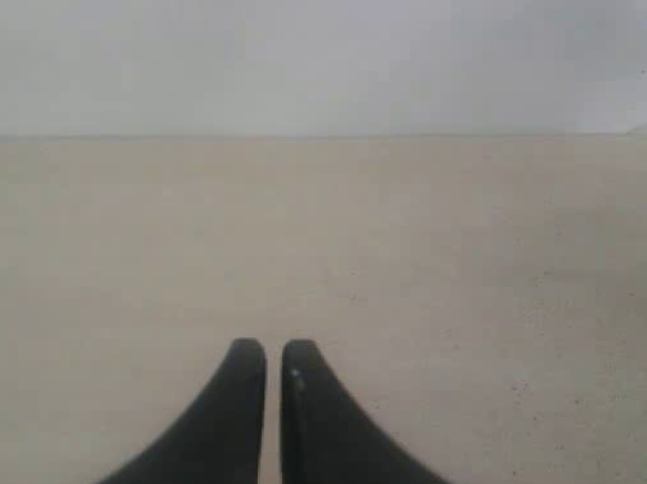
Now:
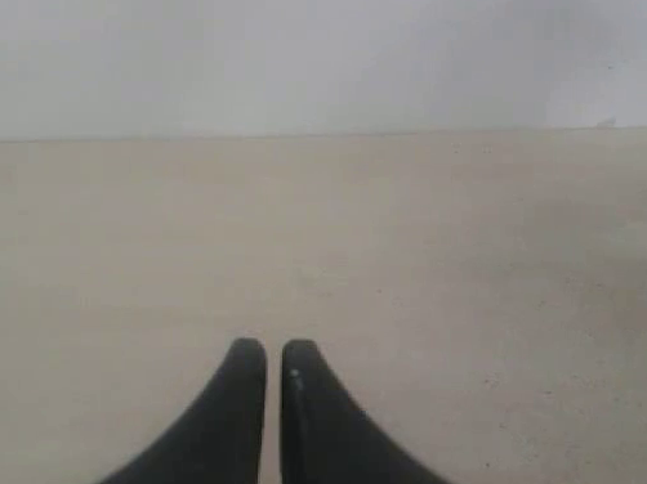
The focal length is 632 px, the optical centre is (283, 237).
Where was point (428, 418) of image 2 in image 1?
[446, 424]
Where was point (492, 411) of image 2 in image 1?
[515, 418]
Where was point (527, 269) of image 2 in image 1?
[553, 274]
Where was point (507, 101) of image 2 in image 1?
[533, 106]
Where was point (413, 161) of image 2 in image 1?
[435, 165]
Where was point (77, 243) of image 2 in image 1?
[91, 241]
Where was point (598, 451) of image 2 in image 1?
[628, 462]
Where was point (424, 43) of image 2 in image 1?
[448, 45]
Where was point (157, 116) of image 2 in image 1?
[177, 118]
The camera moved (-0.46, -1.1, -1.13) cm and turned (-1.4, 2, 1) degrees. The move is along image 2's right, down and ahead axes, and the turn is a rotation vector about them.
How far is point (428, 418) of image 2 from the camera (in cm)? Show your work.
In image 1: (446, 424)
Lens distortion: small
With the camera's turn undone = (446, 424) rotated by (1.4, -2, -1) degrees = (425, 403)
Disparity in y = 403 - 418 = -15 px
Pixels from centre = 403 - 237 = 166 px
Depth = (focal length · move down - pixels from centre · move ahead) / disparity = (632 · (-1.1) - 166 · (-1.13)) / (-15) = (-695.2 - (-187.58)) / (-15) = -507.62 / (-15) = 33.8 cm
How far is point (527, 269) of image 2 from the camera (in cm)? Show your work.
In image 1: (553, 274)
Lens distortion: small
With the camera's turn undone = (553, 274) rotated by (1.4, -2, -1) degrees = (527, 254)
Disparity in y = 254 - 269 = -15 px
Pixels from centre = 254 - 237 = 17 px
Depth = (focal length · move down - pixels from centre · move ahead) / disparity = (632 · (-1.1) - 17 · (-1.13)) / (-15) = (-695.2 - (-19.21)) / (-15) = -675.99 / (-15) = 45.1 cm
